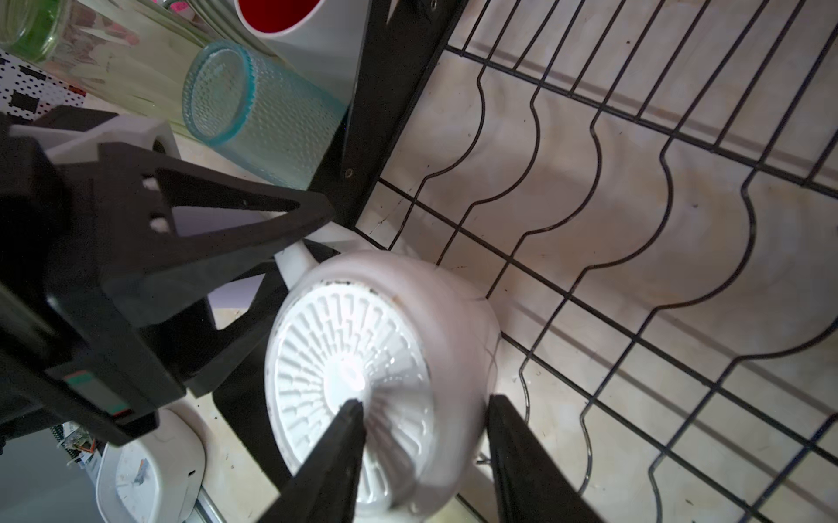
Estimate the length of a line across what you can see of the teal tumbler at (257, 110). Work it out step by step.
Physical size ≈ 6.0 cm
Endpoints: (229, 159), (284, 66)
Size in pixels = √((284 - 229)² + (159 - 66)²) = 108 px
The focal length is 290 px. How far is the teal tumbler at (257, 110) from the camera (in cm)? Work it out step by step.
Depth = focal length · physical size / size in pixels = 290 · 6.0 / 108 = 16.1 cm
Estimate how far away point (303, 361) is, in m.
0.106
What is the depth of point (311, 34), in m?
0.167
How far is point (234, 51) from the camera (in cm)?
16.1
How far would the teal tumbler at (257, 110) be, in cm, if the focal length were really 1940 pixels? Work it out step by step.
Depth = focal length · physical size / size in pixels = 1940 · 6.0 / 108 = 107.8 cm
